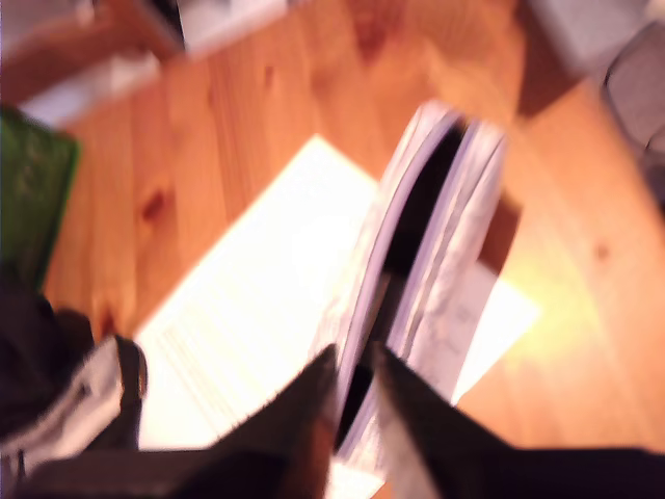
Can you tell how far the spot at pixel 35,444 is from the camera?
Roughly 339mm from the viewpoint.
Measure the straight-line distance from the spot at pixel 401,93 to the spot at pixel 132,52.
Straight line: 257mm.
Along the viewing direction, how far away is the pouch at 470,234?
It's roughly 191mm from the lens.
Tell me the distance between the camera and the spot at pixel 132,52.
412mm or so.
